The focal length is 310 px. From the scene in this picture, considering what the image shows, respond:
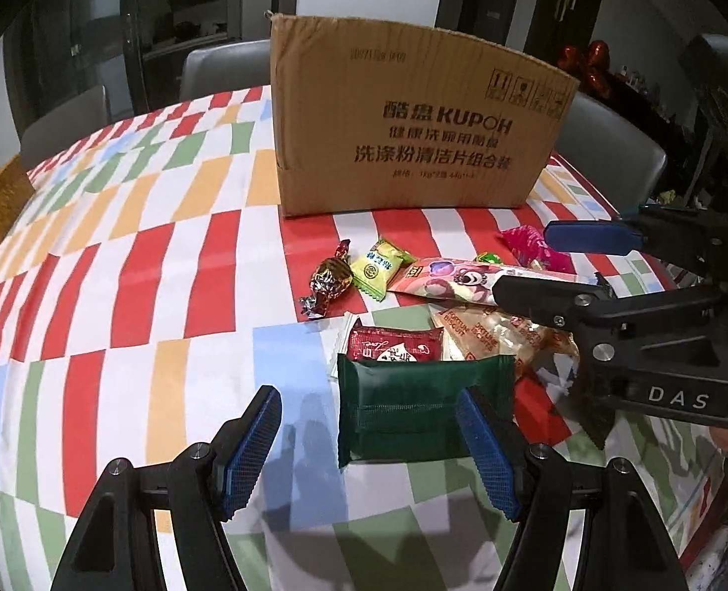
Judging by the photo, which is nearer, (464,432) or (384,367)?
(464,432)

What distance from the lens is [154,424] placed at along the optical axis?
0.414ft

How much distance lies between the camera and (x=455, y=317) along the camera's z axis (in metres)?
0.174

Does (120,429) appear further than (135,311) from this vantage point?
No

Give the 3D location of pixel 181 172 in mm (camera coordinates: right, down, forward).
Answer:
(-200, -138, 273)

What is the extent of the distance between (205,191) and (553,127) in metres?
0.316

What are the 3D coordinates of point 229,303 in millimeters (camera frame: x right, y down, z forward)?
(-84, 4, 178)

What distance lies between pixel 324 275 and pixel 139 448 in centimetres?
14.6

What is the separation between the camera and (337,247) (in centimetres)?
20.3

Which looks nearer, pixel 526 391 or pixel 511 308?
pixel 511 308

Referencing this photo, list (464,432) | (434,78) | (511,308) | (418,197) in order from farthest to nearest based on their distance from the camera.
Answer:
(418,197), (434,78), (511,308), (464,432)

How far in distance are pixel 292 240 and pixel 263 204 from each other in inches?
2.14

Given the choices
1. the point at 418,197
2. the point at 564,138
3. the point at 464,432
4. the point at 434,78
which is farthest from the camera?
the point at 564,138

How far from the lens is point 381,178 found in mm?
217

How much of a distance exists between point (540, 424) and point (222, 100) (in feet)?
2.097

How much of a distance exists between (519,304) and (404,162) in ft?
0.459

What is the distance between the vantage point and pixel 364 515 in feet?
0.376

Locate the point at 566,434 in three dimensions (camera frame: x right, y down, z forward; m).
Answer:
(0.124, 0.083, 0.142)

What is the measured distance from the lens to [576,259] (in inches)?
9.63

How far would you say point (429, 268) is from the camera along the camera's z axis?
0.618 feet

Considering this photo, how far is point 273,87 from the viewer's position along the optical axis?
0.147 m

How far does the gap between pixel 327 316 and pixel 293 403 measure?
5.5 centimetres

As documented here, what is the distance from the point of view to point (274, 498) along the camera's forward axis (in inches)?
4.54
